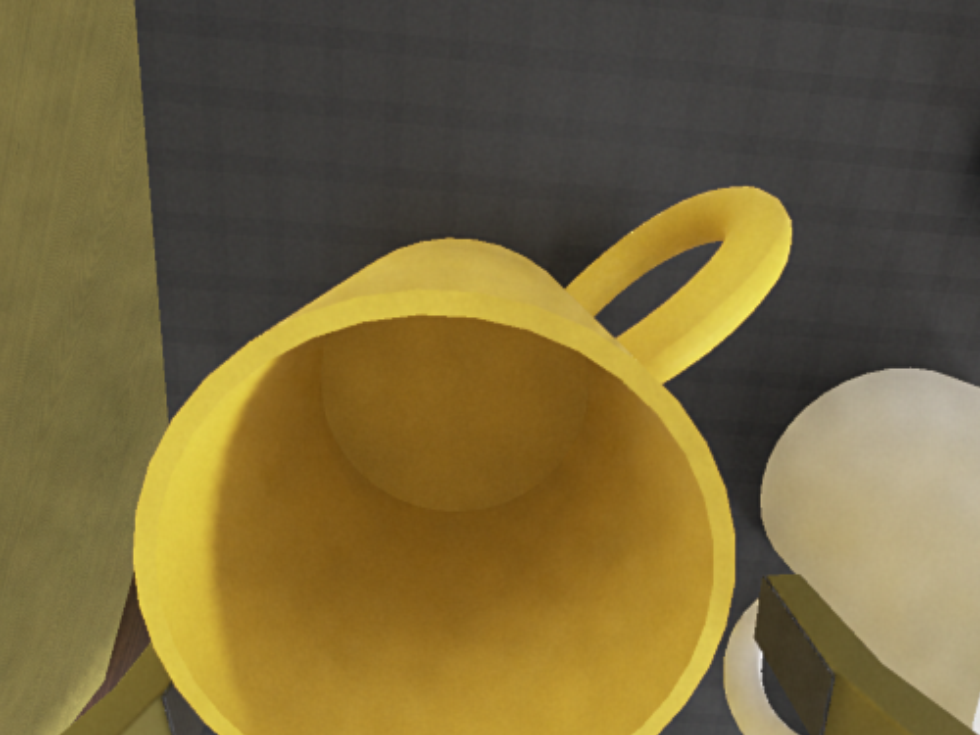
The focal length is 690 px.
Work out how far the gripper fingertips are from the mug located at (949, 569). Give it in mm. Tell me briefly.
The gap between the jaw tips and the mug located at (949, 569) is about 91mm.
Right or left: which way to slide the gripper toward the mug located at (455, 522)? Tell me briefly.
Relative to the gripper, the mug located at (455, 522) is on the left.
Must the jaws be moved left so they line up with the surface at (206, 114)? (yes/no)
Yes
